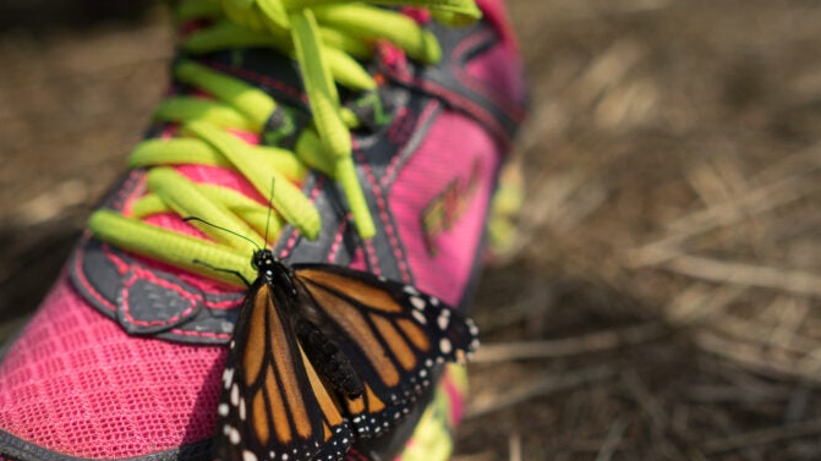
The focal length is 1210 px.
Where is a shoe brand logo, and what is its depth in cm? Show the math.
Location: (450, 206)
Opposite edges: (423, 243), (479, 159)
Size in the image = sqrt((479 - 423)^2 + (243 - 159)^2) = 101 px
Real size ≈ 2.8 cm
Distance = focal length * real size / size in the image = 1210 * 2.8 / 101 = 33.5 cm
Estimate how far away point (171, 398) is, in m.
0.273
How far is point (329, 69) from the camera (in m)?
0.307
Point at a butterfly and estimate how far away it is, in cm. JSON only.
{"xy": [322, 371], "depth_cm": 27.0}
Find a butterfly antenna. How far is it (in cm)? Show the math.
Location: (225, 231)
Opposite edges: (185, 215), (262, 248)
Size in the image = sqrt((262 - 185)^2 + (248 - 215)^2) = 84 px
Real size ≈ 2.0 cm
Distance = focal length * real size / size in the image = 1210 * 2.0 / 84 = 28.8 cm
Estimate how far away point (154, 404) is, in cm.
27.2
